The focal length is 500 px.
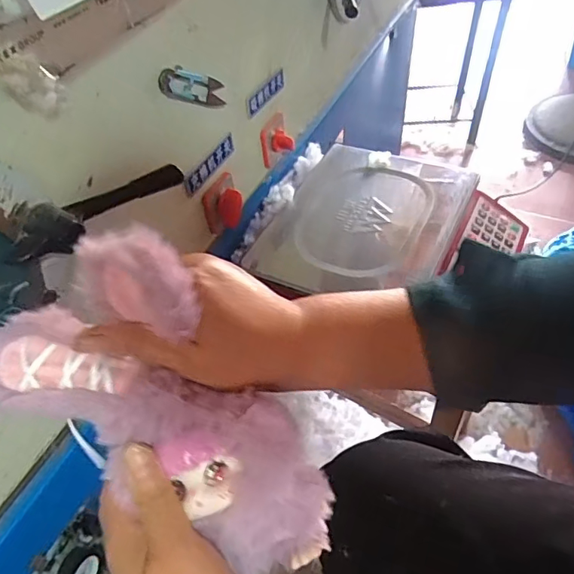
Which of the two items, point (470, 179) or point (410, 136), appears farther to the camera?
point (410, 136)

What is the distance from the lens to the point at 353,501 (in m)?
0.41

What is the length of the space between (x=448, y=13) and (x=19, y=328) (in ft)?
4.87

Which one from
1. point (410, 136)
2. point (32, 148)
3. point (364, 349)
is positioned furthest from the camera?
point (410, 136)

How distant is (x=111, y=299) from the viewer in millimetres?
250

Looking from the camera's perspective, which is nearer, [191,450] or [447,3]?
[191,450]

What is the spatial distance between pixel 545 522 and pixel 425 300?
221mm

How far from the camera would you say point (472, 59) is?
1.57m

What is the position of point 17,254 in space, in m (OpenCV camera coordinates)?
(-0.194, -0.024, 0.361)

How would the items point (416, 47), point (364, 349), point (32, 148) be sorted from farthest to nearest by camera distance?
point (416, 47)
point (32, 148)
point (364, 349)

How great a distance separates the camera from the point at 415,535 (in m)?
0.39

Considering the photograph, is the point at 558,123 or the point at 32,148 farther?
the point at 558,123

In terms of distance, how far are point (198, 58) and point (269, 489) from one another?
0.44 metres

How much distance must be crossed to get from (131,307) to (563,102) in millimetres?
1827

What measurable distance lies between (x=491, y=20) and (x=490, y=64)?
18.6 cm

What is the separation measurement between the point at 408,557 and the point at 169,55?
1.604 ft

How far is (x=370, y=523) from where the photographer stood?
0.40m

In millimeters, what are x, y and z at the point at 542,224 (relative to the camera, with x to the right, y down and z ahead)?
(722, -178, 1416)

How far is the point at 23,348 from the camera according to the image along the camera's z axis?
0.27m

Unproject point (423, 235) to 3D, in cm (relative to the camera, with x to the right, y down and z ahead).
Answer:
(17.7, -6.7, 65.0)

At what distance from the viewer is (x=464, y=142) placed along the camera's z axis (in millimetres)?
1720

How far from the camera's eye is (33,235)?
36.3 centimetres

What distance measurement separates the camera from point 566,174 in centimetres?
149.5
